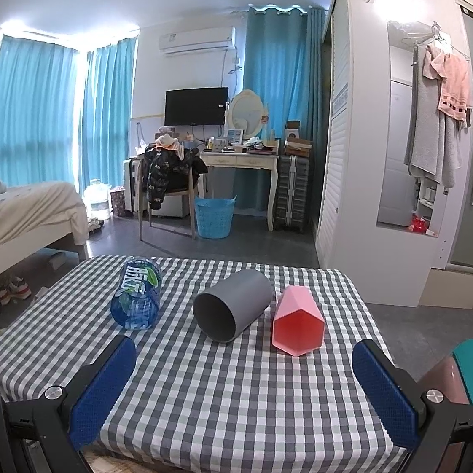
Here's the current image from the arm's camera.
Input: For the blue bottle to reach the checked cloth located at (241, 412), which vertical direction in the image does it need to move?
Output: down
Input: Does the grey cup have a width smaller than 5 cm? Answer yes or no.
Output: No
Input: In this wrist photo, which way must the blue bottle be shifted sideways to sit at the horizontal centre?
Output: right
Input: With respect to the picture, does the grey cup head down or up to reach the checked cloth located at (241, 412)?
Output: down
